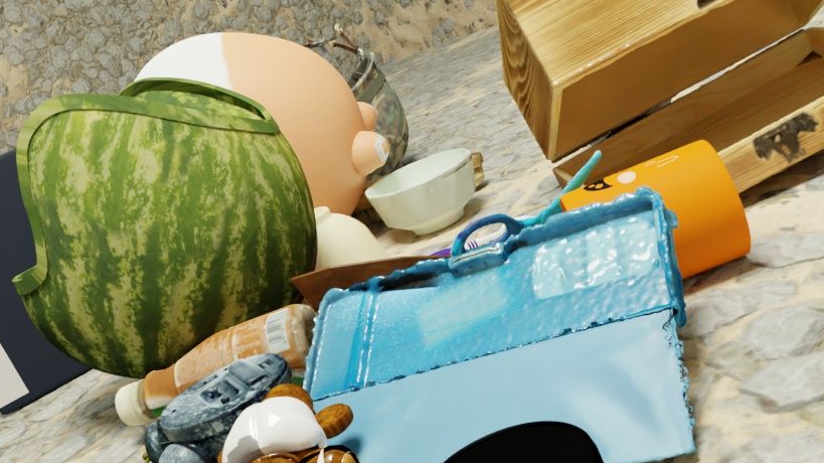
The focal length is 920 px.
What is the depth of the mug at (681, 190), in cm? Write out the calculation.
Edges: (564, 210), (715, 151)
True size across the line of sight: about 10.6 cm
Size in the image = sqrt((715 - 564)^2 + (210 - 151)^2) = 162 px
Distance = focal length * true size / size in the image = 920 * 10.6 / 162 = 60.2 cm
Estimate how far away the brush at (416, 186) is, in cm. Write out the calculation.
Edges: (375, 211), (482, 157)
True size across the line of sight: about 13.8 cm
Size in the image = sqrt((482 - 375)^2 + (211 - 157)^2) = 120 px
Distance = focal length * true size / size in the image = 920 * 13.8 / 120 = 105.8 cm
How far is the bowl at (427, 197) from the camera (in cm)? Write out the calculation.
Edges: (371, 206), (473, 155)
True size across the line of sight: about 11.7 cm
Size in the image = sqrt((473 - 371)^2 + (206 - 155)^2) = 114 px
Distance = focal length * true size / size in the image = 920 * 11.7 / 114 = 94.4 cm
